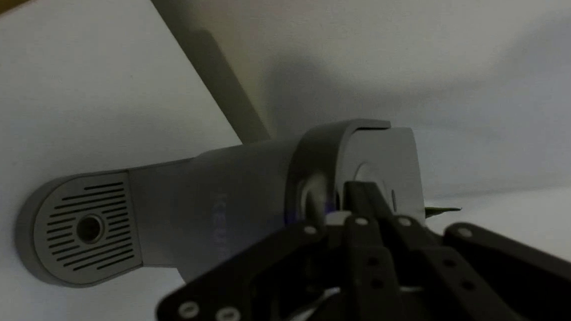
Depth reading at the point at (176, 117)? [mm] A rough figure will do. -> Estimated at 496 millimetres.
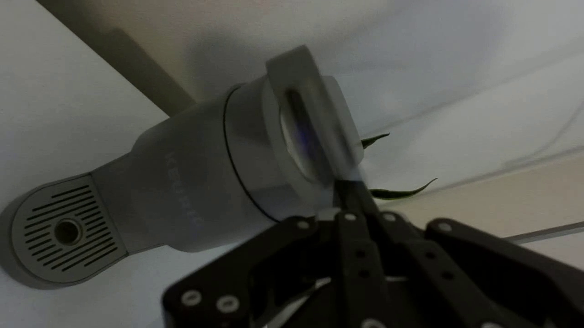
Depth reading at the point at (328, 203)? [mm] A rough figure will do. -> Estimated at 210 millimetres.
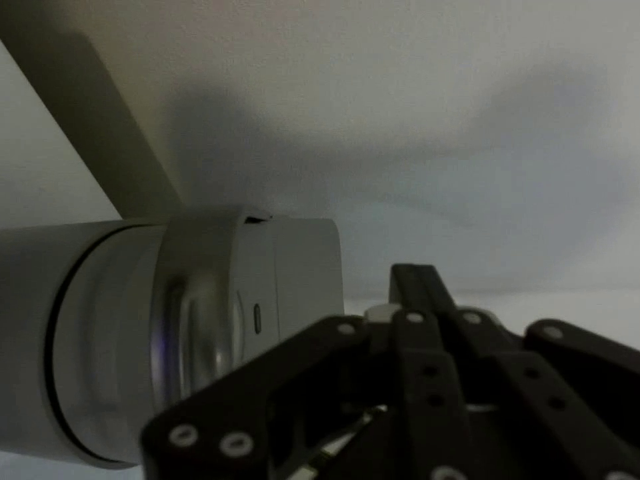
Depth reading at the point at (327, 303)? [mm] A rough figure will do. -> Estimated at 378 millimetres.
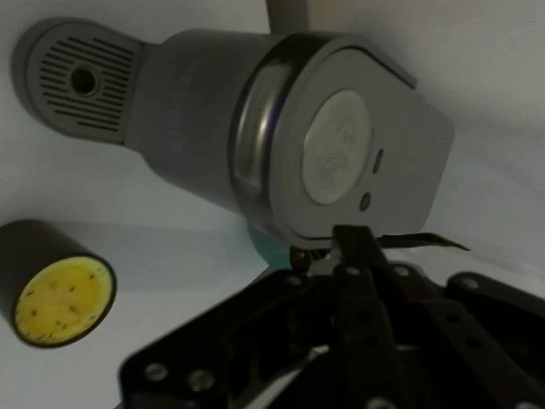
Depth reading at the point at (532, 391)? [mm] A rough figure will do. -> Estimated at 72 millimetres.
